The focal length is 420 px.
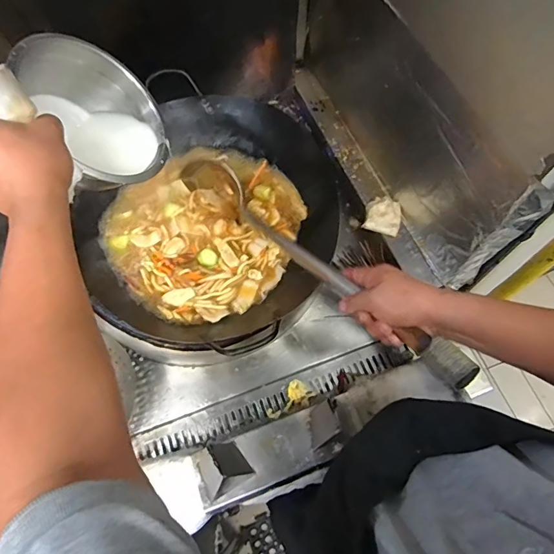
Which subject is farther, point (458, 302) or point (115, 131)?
point (115, 131)

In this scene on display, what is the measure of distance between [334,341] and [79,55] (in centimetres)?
56.7

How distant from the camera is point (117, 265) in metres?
0.686

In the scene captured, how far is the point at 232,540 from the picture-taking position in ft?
3.991

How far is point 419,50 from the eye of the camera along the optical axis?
56.3 cm

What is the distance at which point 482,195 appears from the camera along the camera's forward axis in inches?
21.89

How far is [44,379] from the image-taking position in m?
0.253

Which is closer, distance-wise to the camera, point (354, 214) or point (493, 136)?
point (493, 136)

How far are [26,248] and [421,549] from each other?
0.341 metres

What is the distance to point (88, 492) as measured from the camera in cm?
22.4

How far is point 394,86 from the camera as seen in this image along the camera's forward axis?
2.141 feet

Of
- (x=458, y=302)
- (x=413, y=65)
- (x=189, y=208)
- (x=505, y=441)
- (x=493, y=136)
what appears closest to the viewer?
(x=505, y=441)

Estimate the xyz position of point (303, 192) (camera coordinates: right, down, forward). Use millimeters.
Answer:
(47, -150, 737)

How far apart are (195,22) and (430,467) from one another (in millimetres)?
753

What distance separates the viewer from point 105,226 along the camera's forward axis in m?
0.708

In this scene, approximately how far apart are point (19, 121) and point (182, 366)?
462 mm

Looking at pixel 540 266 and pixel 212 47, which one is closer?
pixel 540 266

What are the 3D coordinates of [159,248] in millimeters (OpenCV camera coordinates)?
(-197, -48, 698)

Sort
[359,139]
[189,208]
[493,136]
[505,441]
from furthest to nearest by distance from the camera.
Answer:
[359,139]
[189,208]
[493,136]
[505,441]

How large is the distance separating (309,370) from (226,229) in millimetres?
285

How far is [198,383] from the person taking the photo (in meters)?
0.718

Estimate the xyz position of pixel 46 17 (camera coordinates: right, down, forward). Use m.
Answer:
(-0.355, -0.400, 0.641)

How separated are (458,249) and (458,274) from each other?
50 mm
